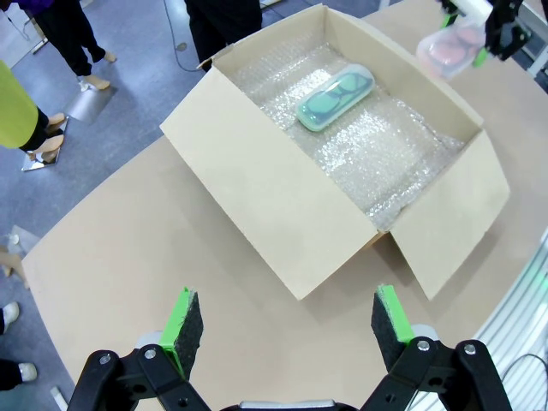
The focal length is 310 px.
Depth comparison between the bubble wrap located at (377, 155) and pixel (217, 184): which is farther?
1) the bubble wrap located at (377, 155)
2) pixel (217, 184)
1) the bubble wrap located at (377, 155)

